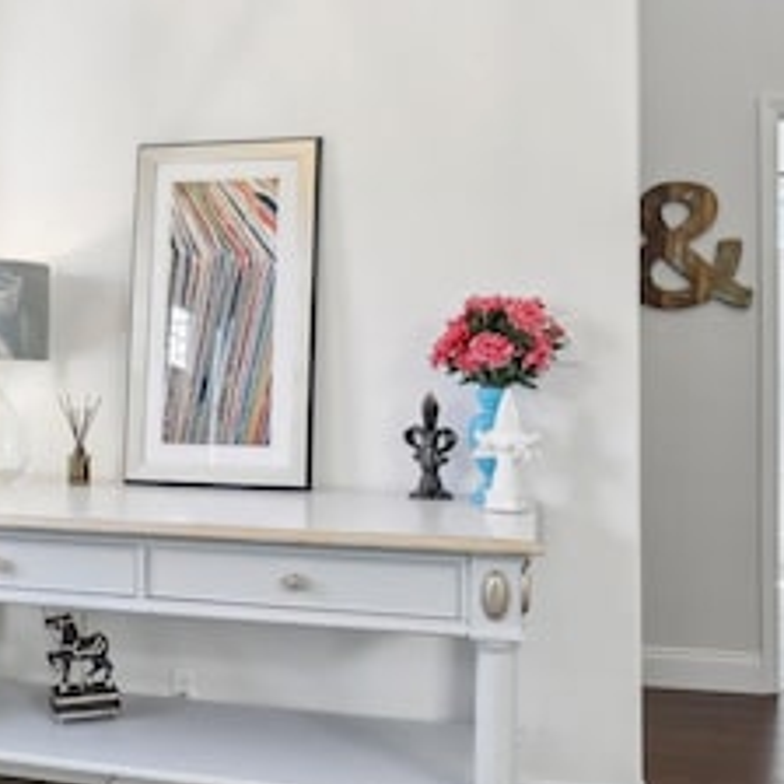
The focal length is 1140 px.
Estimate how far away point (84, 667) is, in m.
3.02
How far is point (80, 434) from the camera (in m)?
3.18
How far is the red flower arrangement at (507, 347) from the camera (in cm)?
268.6
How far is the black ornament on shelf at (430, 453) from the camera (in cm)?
287.3
